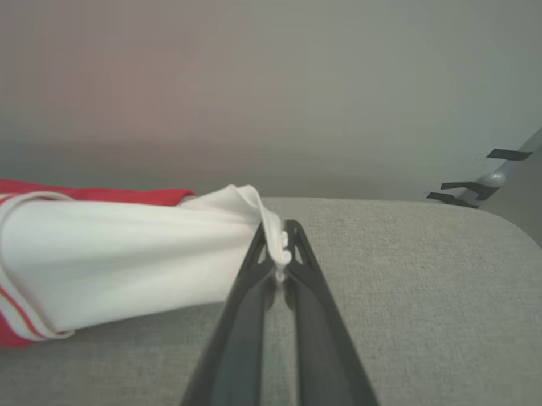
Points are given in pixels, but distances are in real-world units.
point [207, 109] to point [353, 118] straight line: 20 centimeters
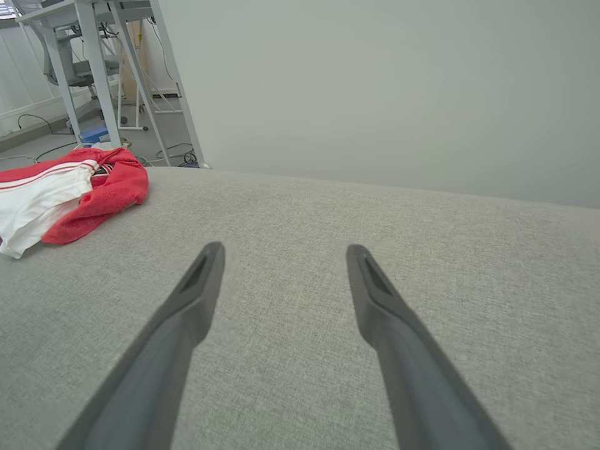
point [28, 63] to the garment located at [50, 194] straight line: 315 centimeters
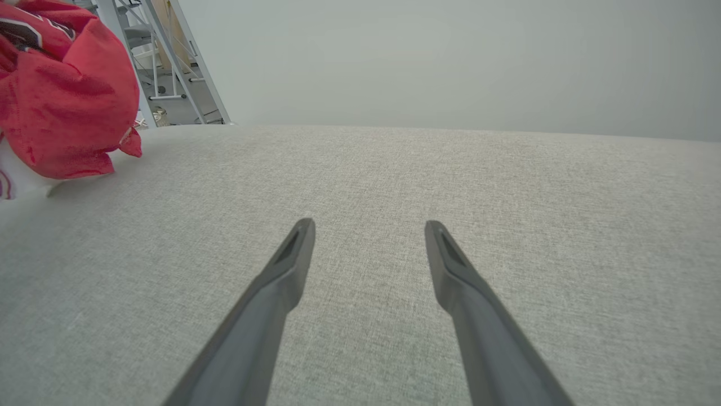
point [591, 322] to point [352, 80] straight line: 55 centimeters
